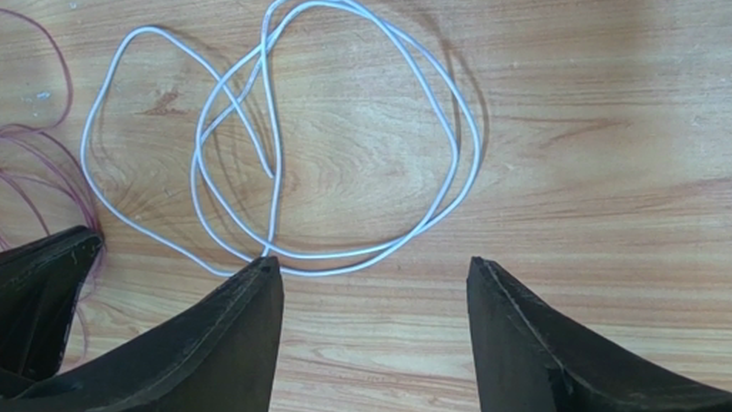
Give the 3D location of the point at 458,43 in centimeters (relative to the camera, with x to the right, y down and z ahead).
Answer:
(3.3, -5.8, 21.8)

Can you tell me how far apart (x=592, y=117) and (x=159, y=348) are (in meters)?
0.171

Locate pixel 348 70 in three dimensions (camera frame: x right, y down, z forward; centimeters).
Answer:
(-0.7, -5.2, 23.7)

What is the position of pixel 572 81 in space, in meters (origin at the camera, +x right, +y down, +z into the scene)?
(0.071, -0.043, 0.208)

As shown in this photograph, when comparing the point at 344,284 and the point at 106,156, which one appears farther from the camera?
the point at 106,156

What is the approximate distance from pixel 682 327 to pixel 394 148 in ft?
0.423

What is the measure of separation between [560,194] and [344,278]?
10.5cm

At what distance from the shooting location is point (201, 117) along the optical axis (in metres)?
0.254

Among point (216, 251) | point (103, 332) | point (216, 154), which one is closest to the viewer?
point (216, 154)

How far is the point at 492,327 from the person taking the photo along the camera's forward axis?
0.366 ft

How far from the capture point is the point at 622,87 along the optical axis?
0.203 m

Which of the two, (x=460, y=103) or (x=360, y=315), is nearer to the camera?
(x=460, y=103)

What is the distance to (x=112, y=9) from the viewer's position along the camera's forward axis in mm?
267

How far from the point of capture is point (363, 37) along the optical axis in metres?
0.230

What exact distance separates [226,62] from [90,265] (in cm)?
14.3

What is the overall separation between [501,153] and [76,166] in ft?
0.711

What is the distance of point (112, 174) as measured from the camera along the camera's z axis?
30.8cm

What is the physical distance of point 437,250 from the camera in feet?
0.839

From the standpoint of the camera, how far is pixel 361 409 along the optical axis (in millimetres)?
311

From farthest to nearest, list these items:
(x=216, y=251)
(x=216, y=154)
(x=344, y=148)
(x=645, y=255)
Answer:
(x=216, y=251) > (x=216, y=154) > (x=344, y=148) > (x=645, y=255)

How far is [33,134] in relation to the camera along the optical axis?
31.7 cm

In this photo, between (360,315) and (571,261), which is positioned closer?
(571,261)

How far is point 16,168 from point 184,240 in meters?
0.109
